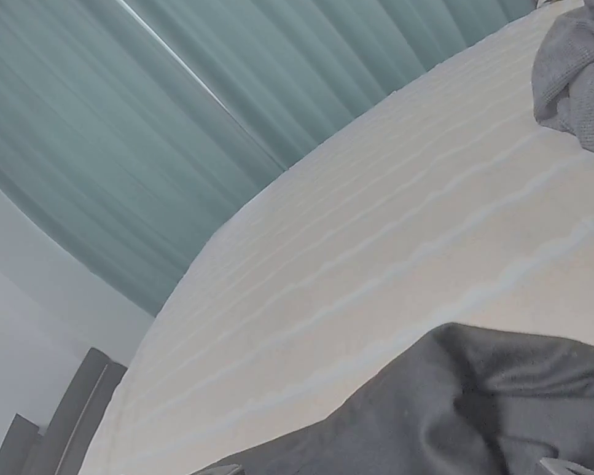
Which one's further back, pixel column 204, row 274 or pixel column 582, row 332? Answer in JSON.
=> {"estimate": "pixel column 204, row 274"}
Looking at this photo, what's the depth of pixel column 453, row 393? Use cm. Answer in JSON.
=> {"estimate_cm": 11.9}
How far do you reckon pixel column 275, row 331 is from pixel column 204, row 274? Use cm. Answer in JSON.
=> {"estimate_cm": 64.9}
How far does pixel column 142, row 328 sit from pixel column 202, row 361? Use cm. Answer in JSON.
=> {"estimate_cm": 221.5}
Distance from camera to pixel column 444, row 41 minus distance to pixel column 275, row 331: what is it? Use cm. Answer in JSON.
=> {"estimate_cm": 80.2}
